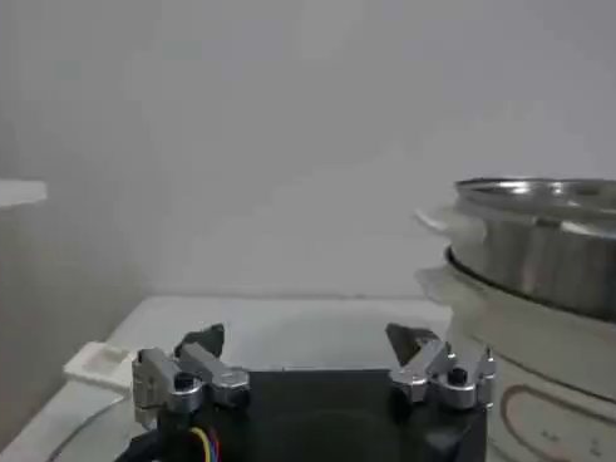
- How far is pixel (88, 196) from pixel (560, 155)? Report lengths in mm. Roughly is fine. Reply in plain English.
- roughly 776mm
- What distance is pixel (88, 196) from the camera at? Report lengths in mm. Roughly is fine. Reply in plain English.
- Somewhere near 683mm.
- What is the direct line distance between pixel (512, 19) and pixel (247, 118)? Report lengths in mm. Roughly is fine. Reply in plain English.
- That's roughly 419mm.
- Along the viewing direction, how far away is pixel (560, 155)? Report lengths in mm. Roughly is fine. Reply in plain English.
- Looks like 681mm.
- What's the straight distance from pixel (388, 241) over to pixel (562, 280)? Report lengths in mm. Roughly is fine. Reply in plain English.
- About 424mm, straight-line.
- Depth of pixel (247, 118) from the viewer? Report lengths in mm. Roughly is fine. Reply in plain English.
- 657mm or so.
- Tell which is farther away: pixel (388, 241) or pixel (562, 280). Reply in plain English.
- Pixel (388, 241) is further away.
